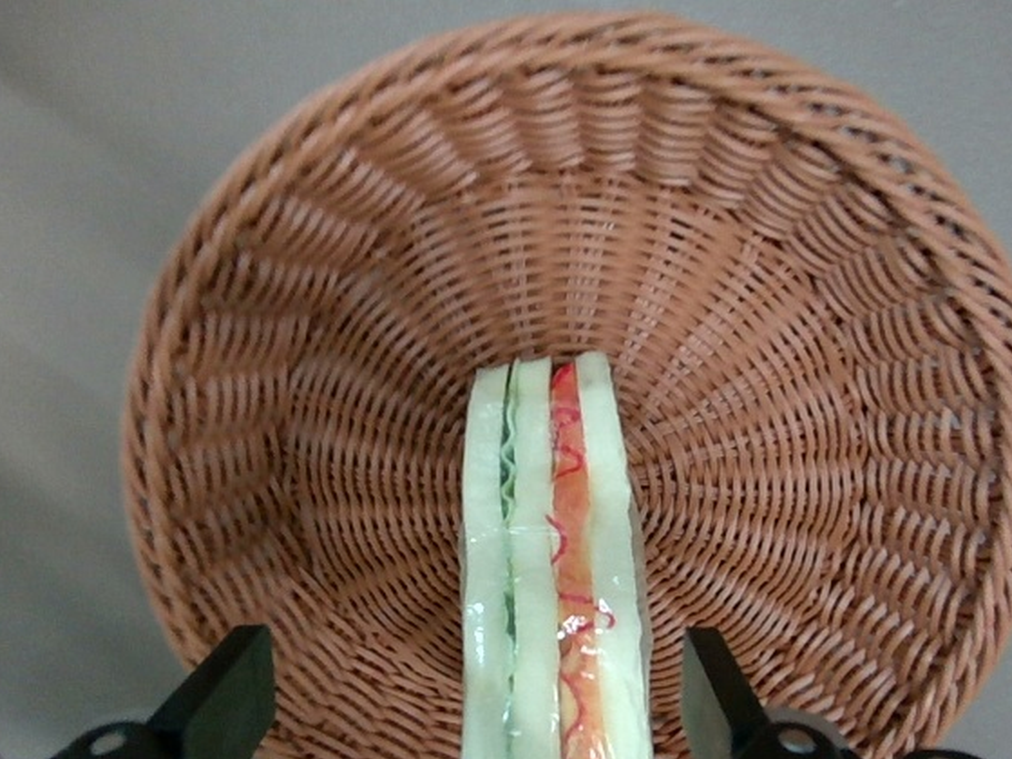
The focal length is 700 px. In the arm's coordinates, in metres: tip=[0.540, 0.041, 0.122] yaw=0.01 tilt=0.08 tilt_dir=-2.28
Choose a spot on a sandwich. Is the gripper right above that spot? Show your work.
Sandwich: at (549, 642)
Going straight down, the gripper lands at: (500, 563)
Offset right in the picture: about 0.015 m
Offset up in the picture: about -0.016 m
Picture right, in the arm's axes = (cos(yaw), sin(yaw)) = (cos(0.01), sin(0.01)) = (1.000, 0.010)
Picture up, in the arm's axes = (-sin(yaw), cos(yaw)) = (-0.010, 1.000)
Move = offset right * picture right + offset up * picture up = 0.015 * (1.000, 0.010) + (-0.016) * (-0.010, 1.000) = (0.015, -0.016) m
New position = tip + move = (0.540, 0.041) + (0.015, -0.016) = (0.555, 0.025) m
Distance to move = sqrt(0.015^2 + (-0.016)^2) = 0.022 m
Lined up (within 0.02 m)? 0.022 >= 0.02, so no
